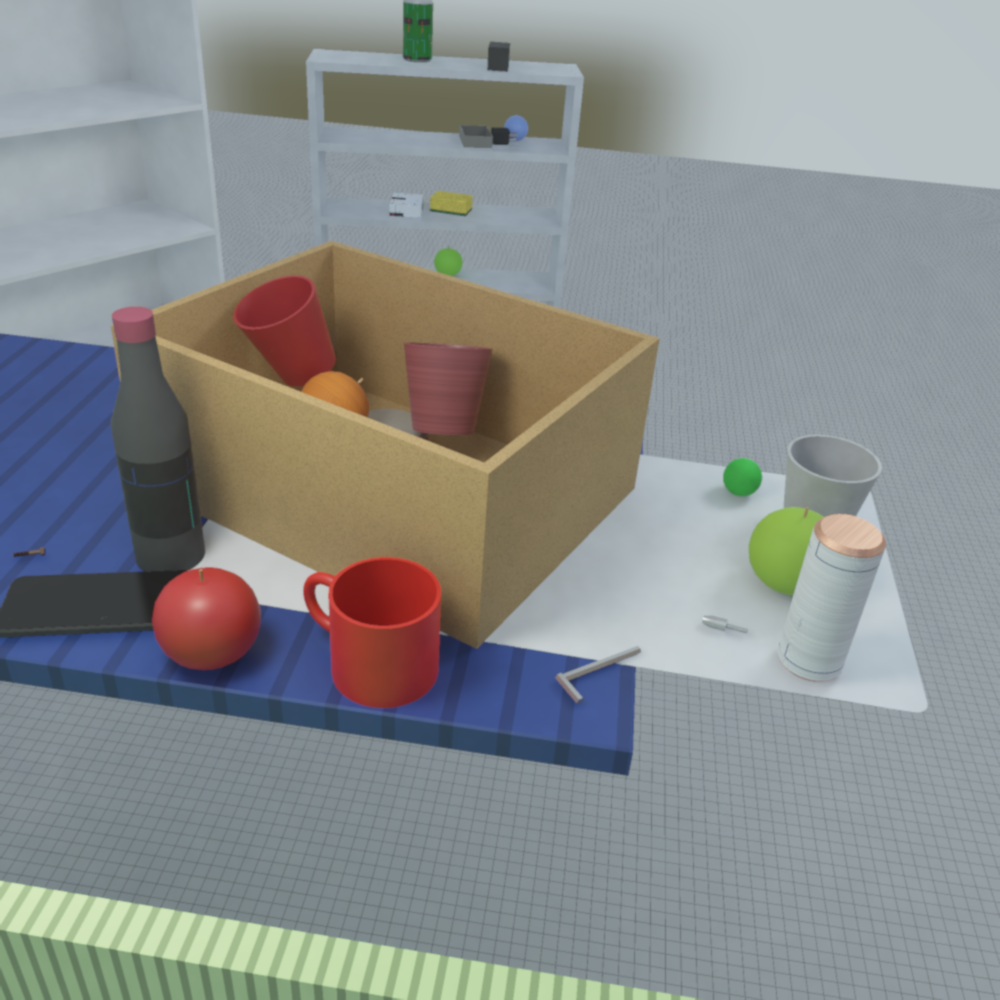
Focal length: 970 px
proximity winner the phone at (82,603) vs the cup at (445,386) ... The phone
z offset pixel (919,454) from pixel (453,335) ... 154.1cm
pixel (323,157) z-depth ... 230.1cm
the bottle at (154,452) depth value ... 77.7cm
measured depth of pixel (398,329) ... 107.1cm
